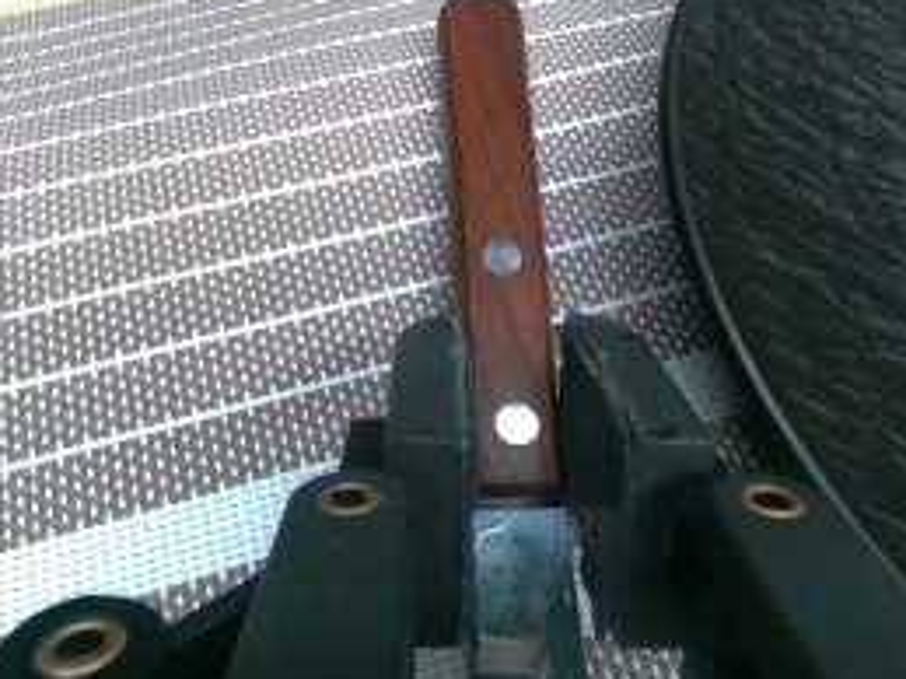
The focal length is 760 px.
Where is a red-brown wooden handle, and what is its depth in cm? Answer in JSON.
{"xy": [480, 26], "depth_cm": 12.3}
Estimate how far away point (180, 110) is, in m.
0.144
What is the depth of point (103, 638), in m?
0.058
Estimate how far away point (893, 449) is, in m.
0.092
